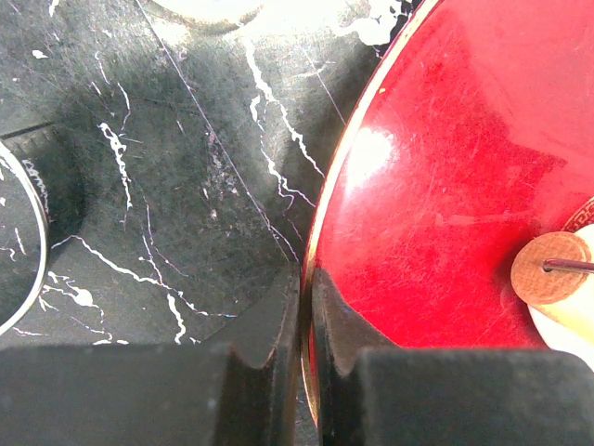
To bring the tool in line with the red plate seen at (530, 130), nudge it right.
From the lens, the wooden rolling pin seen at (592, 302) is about 15 cm away.
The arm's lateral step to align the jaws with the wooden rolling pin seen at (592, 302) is 11 cm to the right.
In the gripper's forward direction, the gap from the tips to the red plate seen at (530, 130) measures 4 cm.
